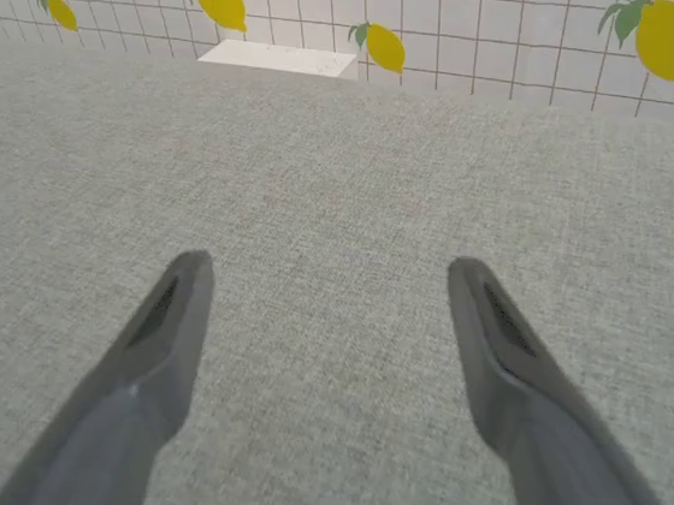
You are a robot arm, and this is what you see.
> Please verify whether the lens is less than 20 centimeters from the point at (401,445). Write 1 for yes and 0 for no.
1
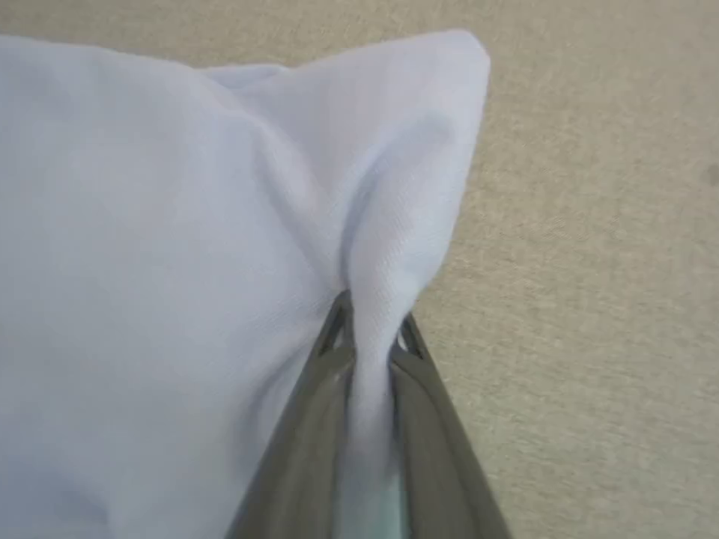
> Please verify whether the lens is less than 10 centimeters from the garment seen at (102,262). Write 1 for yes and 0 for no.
0
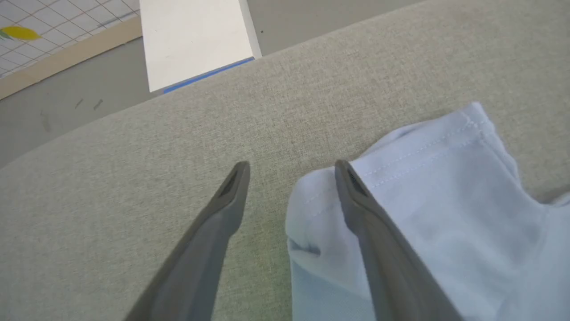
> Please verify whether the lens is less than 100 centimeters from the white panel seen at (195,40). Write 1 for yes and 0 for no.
1
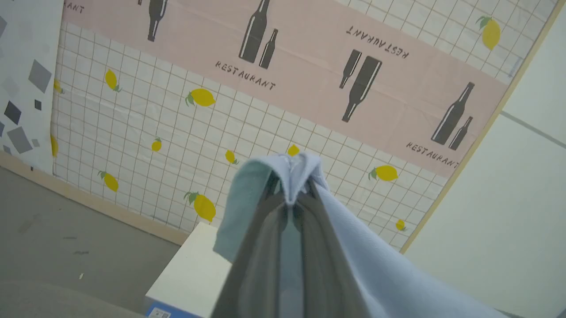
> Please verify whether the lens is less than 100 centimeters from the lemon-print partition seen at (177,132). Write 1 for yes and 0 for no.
1
